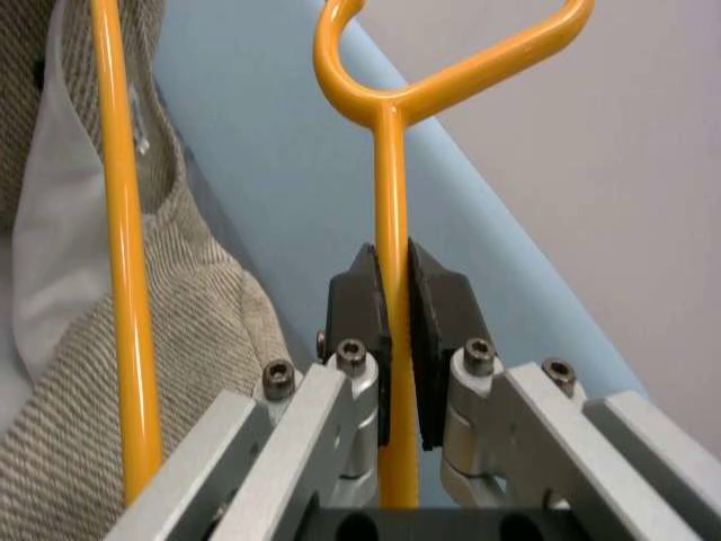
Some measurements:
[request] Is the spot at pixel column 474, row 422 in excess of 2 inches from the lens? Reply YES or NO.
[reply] YES
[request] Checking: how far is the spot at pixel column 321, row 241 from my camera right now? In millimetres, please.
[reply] 688 millimetres
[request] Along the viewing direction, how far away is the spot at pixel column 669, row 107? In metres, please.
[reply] 0.560 metres
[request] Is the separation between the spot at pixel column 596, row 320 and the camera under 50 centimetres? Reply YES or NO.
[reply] NO
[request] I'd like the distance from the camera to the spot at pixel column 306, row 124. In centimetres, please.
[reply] 69.9 centimetres
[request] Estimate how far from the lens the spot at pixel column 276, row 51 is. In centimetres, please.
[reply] 73.4 centimetres
